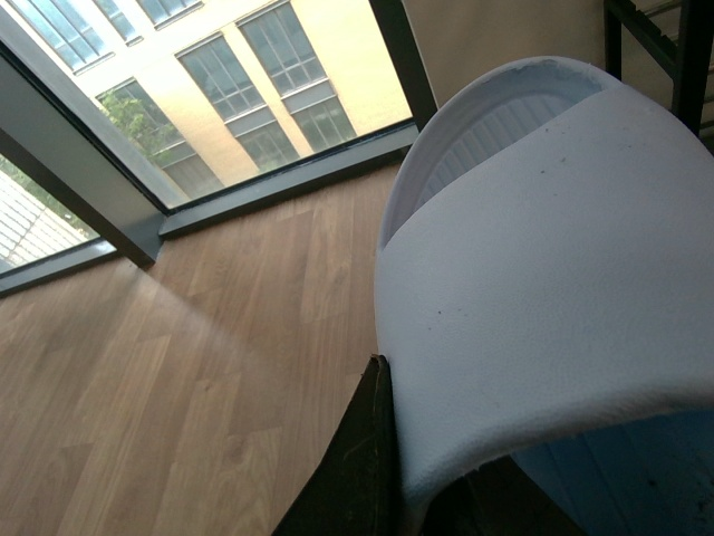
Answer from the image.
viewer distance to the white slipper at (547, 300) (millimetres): 66
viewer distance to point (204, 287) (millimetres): 1054
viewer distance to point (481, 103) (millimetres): 120
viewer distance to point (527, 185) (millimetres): 79
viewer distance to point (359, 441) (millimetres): 67
